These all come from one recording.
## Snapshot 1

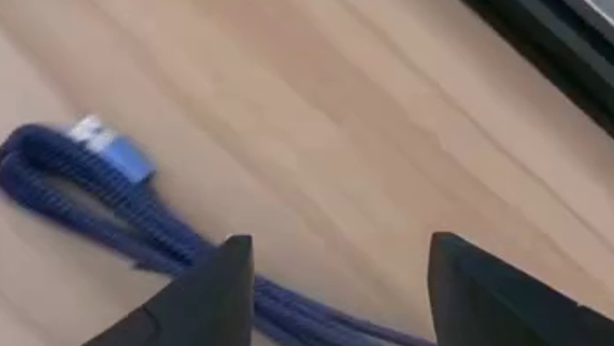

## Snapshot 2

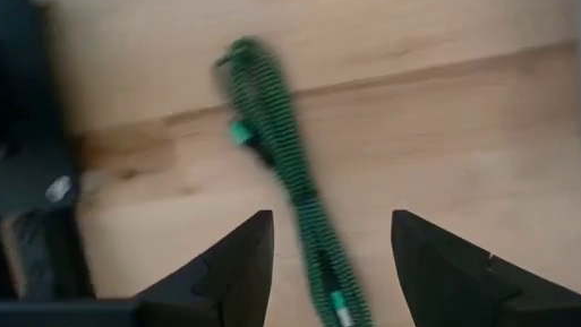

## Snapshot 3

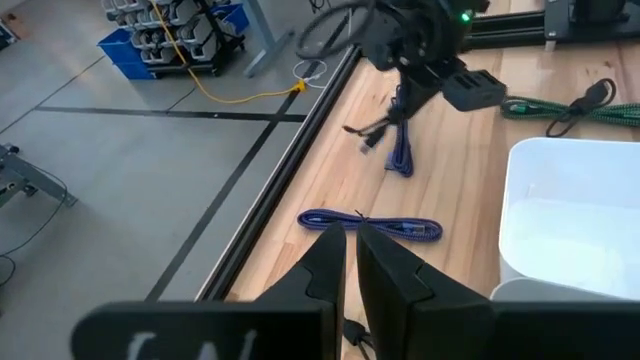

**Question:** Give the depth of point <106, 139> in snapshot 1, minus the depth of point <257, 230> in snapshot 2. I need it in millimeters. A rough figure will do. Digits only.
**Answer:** 90

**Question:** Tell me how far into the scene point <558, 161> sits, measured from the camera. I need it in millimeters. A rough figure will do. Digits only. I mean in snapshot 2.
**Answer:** 177

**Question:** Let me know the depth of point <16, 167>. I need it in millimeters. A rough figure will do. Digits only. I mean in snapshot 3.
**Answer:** 1990

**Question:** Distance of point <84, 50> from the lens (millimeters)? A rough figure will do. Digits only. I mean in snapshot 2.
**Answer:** 209

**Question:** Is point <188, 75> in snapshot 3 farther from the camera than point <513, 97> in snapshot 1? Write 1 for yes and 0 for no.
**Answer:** 1

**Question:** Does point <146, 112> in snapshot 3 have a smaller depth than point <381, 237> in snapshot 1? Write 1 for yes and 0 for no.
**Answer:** 0

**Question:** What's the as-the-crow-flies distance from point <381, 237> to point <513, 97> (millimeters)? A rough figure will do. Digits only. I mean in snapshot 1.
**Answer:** 73

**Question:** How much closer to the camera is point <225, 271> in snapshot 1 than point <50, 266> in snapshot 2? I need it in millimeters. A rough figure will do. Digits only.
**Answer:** 124

